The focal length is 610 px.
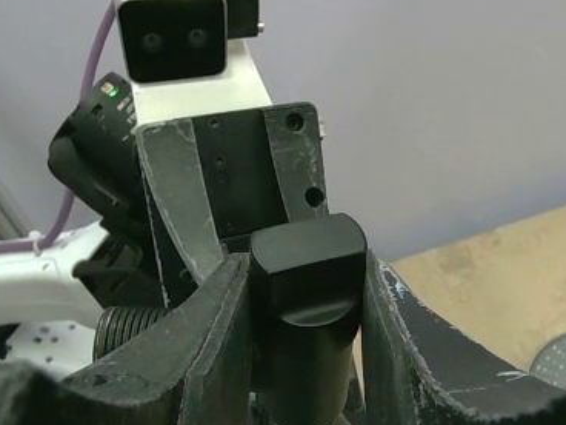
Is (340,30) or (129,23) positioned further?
(340,30)

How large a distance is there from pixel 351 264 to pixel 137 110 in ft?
0.505

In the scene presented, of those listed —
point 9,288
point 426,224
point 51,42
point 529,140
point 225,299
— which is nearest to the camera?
point 225,299

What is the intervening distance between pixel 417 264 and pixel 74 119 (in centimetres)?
53.1

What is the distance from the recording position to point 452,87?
26.43 inches

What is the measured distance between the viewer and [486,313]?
2.136 feet

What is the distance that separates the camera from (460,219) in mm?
771

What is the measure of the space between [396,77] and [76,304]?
42.0 centimetres

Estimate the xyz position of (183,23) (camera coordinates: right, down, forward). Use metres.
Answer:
(-0.039, -0.074, 0.237)

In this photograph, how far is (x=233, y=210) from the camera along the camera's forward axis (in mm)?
243

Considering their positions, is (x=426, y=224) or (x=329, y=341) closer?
(x=329, y=341)

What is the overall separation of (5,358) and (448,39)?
527 millimetres

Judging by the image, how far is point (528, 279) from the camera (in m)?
0.668

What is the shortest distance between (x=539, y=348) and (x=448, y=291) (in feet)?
0.415

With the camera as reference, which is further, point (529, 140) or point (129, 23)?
point (529, 140)

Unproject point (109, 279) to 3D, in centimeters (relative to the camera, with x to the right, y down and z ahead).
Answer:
(-10.4, 4.0, 37.3)

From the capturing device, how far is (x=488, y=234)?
2.437 ft

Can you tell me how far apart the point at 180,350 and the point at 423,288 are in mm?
654

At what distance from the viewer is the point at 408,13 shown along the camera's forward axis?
2.038 feet

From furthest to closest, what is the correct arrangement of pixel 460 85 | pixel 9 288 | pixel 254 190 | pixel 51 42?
1. pixel 460 85
2. pixel 51 42
3. pixel 9 288
4. pixel 254 190

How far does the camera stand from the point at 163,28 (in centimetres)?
23.6

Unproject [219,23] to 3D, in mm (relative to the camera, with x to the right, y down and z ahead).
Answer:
(-25, -76, 242)

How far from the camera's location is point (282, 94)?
0.664 meters
